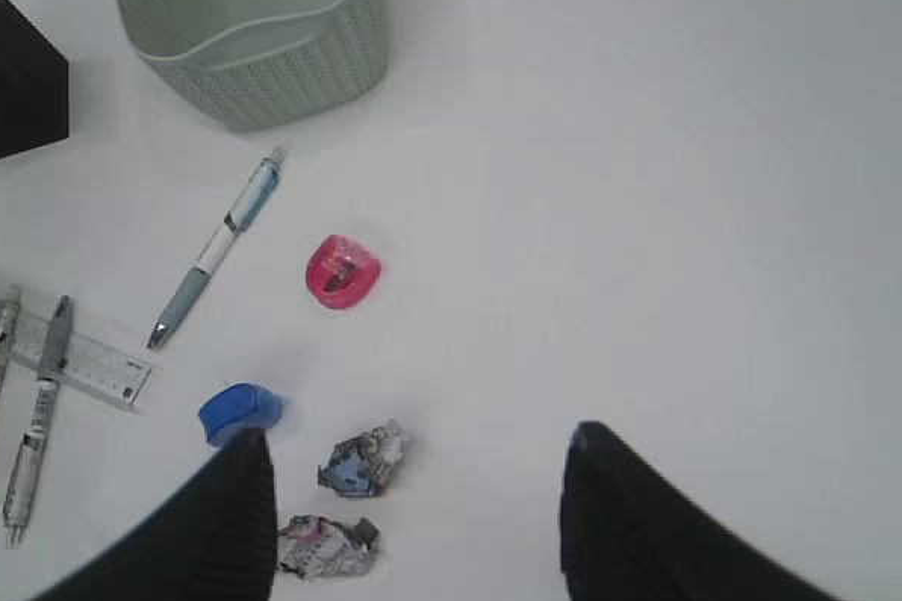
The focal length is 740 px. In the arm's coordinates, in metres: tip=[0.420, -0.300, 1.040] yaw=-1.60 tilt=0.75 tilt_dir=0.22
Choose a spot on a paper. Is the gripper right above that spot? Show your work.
Paper: pixel (362, 463)
Spot straight below the gripper: (522, 492)
Error right in the image ≈ -0.082 m
Error up in the image ≈ 0.016 m
Image right, in the arm's axes = (cos(yaw), sin(yaw)) = (cos(-1.60), sin(-1.60)) = (-0.029, -1.000)
Image up, in the arm's axes = (-sin(yaw), cos(yaw)) = (1.000, -0.029)
Move = error right × image right + error up × image up = -0.082 × (-0.029, -1.000) + 0.016 × (1.000, -0.029) = (0.018, 0.082) m
Goal = tip + move = (0.420, -0.300) + (0.018, 0.082) = (0.438, -0.218) m
Length of the move = √(0.018² + 0.082²) = 0.084 m
Lined up (within 0.02 m)? 0.084 ≥ 0.02, so no
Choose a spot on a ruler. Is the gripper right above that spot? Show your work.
Ruler: pixel (100, 371)
Spot straight below the gripper: (522, 492)
Error right in the image ≈ -0.252 m
Error up in the image ≈ 0.076 m
Image right, in the arm's axes = (cos(yaw), sin(yaw)) = (cos(-1.60), sin(-1.60)) = (-0.029, -1.000)
Image up, in the arm's axes = (-sin(yaw), cos(yaw)) = (1.000, -0.029)
Move = error right × image right + error up × image up = -0.252 × (-0.029, -1.000) + 0.076 × (1.000, -0.029) = (0.083, 0.250) m
Goal = tip + move = (0.420, -0.300) + (0.083, 0.250) = (0.503, -0.050) m
Length of the move = √(0.083² + 0.250²) = 0.263 m
Lined up (within 0.02 m)? 0.263 ≥ 0.02, so no
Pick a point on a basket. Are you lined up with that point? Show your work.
Basket: pixel (268, 40)
Spot straight below the gripper: (522, 492)
Error right in the image ≈ -0.123 m
Error up in the image ≈ 0.242 m
Image right, in the arm's axes = (cos(yaw), sin(yaw)) = (cos(-1.60), sin(-1.60)) = (-0.029, -1.000)
Image up, in the arm's axes = (-sin(yaw), cos(yaw)) = (1.000, -0.029)
Move = error right × image right + error up × image up = -0.123 × (-0.029, -1.000) + 0.242 × (1.000, -0.029) = (0.246, 0.116) m
Goal = tip + move = (0.420, -0.300) + (0.246, 0.116) = (0.666, -0.184) m
Length of the move = √(0.246² + 0.116²) = 0.272 m
Lined up (within 0.02 m)? 0.272 ≥ 0.02, so no
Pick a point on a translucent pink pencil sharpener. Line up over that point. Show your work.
Translucent pink pencil sharpener: pixel (342, 270)
Spot straight below the gripper: (522, 492)
Error right in the image ≈ -0.097 m
Error up in the image ≈ 0.125 m
Image right, in the arm's axes = (cos(yaw), sin(yaw)) = (cos(-1.60), sin(-1.60)) = (-0.029, -1.000)
Image up, in the arm's axes = (-sin(yaw), cos(yaw)) = (1.000, -0.029)
Move = error right × image right + error up × image up = -0.097 × (-0.029, -1.000) + 0.125 × (1.000, -0.029) = (0.128, 0.093) m
Goal = tip + move = (0.420, -0.300) + (0.128, 0.093) = (0.548, -0.207) m
Length of the move = √(0.128² + 0.093²) = 0.158 m
Lined up before moving (within 0.02 m)? 0.158 ≥ 0.02, so no
